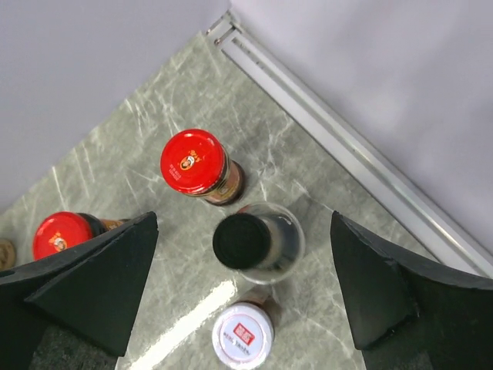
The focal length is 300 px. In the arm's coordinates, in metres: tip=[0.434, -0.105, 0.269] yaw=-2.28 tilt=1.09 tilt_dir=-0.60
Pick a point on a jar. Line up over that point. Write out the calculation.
Jar: pixel (197, 167)
Going straight down, the gripper lands at: (247, 223)
Error right in the picture: about -0.075 m
Error up in the picture: about 0.062 m
Picture right, in the arm's axes = (cos(yaw), sin(yaw)) = (cos(-2.28), sin(-2.28)) = (-0.651, -0.759)
Picture up, in the arm's axes = (-sin(yaw), cos(yaw)) = (0.759, -0.651)
Move = error right * picture right + error up * picture up = -0.075 * (-0.651, -0.759) + 0.062 * (0.759, -0.651) = (0.096, 0.017) m
Target = tip + move = (0.434, -0.105) + (0.096, 0.017) = (0.530, -0.088) m
Length of the move = sqrt(0.096^2 + 0.017^2) = 0.097 m
Lined up to begin with (within 0.02 m)? 0.097 >= 0.02, so no
